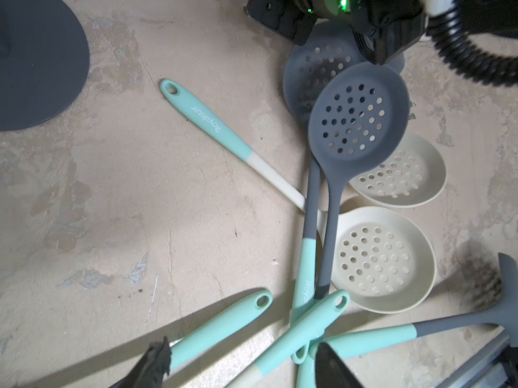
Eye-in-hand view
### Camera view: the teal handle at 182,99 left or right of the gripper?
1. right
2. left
2

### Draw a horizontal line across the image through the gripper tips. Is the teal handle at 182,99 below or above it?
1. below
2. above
2

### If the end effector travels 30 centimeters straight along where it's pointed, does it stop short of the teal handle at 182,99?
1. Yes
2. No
2

